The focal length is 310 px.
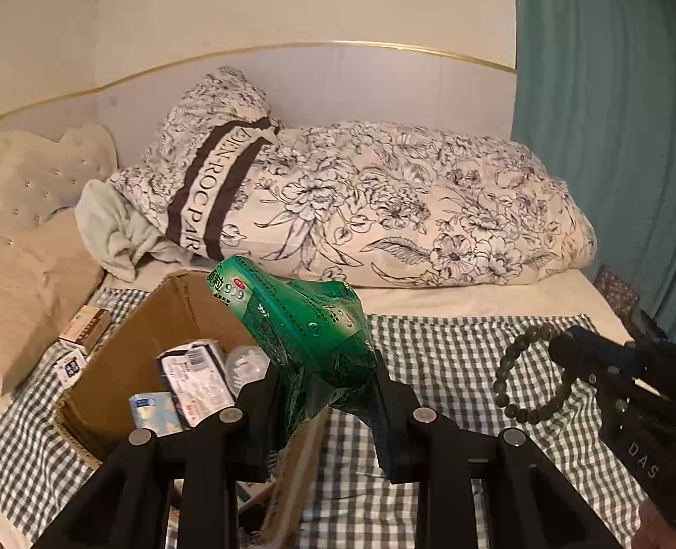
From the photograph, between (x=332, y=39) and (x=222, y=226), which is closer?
(x=222, y=226)

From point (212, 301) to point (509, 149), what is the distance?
87.4cm

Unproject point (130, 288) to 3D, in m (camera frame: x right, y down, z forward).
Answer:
(-0.476, 0.030, 0.588)

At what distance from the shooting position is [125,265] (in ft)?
1.938

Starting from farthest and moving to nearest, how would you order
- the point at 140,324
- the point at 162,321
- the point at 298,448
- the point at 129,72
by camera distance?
the point at 129,72
the point at 162,321
the point at 140,324
the point at 298,448

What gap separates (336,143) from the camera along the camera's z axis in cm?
71.0

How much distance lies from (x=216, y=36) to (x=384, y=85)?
2.530 feet

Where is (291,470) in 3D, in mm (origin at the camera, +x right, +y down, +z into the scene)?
(-32, 141, 186)

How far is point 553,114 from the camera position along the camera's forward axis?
0.986 meters

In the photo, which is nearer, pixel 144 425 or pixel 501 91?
pixel 144 425

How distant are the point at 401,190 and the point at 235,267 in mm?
566

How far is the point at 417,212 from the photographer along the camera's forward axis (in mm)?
586

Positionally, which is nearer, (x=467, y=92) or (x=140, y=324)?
(x=140, y=324)

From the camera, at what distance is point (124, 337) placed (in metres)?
0.283

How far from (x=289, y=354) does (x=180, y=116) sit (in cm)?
89.8

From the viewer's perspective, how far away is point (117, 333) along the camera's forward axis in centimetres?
27.3

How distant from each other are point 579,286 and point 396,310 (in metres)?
0.524

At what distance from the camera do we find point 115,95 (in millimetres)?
1095

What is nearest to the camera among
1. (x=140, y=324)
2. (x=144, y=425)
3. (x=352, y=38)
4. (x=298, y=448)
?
(x=298, y=448)

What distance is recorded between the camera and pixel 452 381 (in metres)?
0.418

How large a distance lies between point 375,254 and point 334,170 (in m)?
0.197

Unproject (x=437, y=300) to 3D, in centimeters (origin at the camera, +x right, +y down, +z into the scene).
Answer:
(19.5, 5.0, 57.6)

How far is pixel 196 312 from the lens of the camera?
40.9 centimetres
